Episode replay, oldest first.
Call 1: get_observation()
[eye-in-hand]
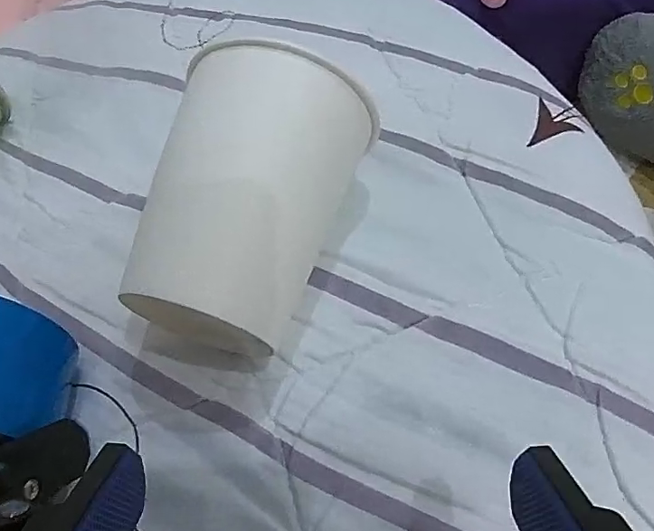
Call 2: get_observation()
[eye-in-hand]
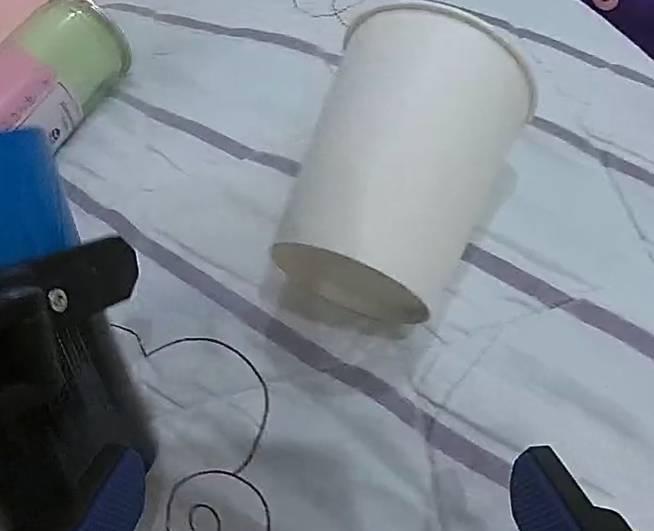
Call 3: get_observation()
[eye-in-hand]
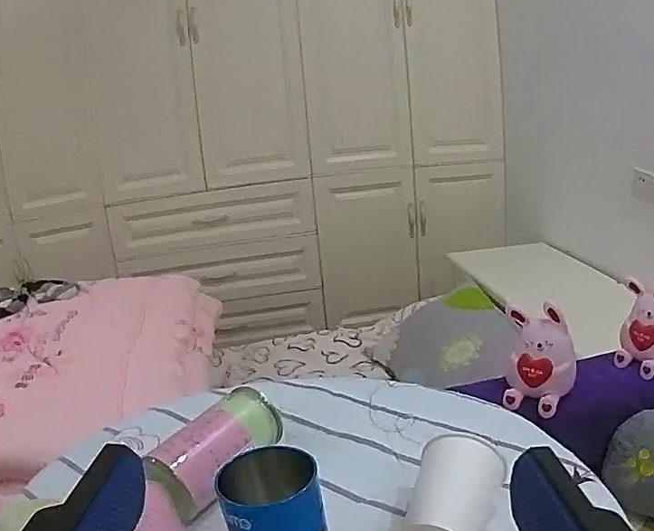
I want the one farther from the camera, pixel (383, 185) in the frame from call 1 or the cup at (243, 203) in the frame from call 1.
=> pixel (383, 185) in the frame from call 1
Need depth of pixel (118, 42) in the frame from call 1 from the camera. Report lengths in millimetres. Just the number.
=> 308
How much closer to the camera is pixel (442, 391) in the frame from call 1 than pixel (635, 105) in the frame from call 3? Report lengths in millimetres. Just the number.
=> 1158
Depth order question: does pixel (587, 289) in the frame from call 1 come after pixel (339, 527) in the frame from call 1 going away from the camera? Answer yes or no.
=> yes
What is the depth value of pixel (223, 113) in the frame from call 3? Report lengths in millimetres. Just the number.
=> 1984
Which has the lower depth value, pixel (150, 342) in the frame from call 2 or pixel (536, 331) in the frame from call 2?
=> pixel (536, 331) in the frame from call 2
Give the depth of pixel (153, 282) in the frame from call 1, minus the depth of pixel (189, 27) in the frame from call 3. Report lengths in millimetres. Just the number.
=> -1730
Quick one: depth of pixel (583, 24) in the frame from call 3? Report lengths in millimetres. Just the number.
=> 1480
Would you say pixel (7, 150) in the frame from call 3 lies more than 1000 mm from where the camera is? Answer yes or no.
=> yes
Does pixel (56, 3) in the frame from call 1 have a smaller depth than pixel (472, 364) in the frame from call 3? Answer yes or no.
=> yes
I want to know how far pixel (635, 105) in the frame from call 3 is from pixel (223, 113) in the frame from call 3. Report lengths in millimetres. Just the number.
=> 1392
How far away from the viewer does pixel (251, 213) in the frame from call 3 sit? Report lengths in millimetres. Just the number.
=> 2093
